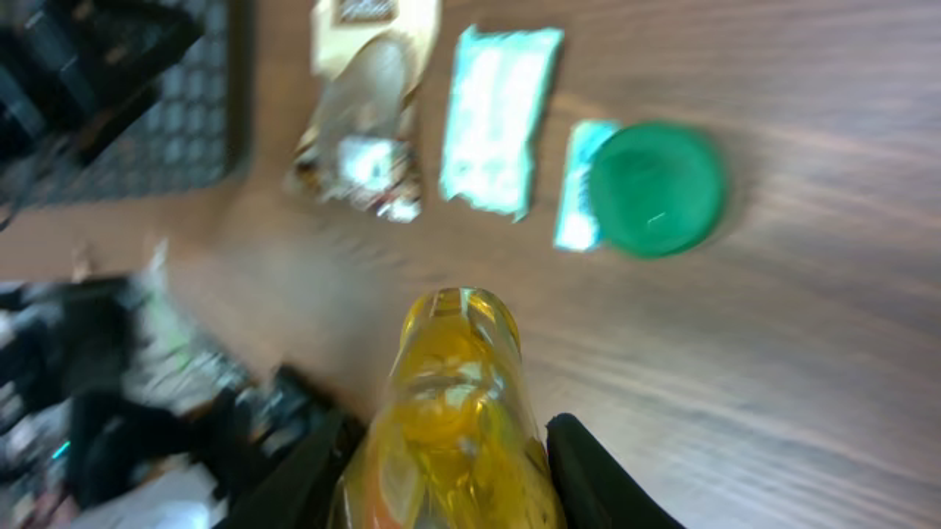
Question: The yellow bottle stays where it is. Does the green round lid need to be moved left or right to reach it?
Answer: Left.

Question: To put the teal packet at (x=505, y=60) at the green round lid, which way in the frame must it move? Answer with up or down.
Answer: Down.

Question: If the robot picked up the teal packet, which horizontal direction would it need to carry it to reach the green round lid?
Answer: Right.

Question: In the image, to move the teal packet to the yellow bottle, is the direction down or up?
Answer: Down.

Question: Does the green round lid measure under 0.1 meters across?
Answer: Yep.

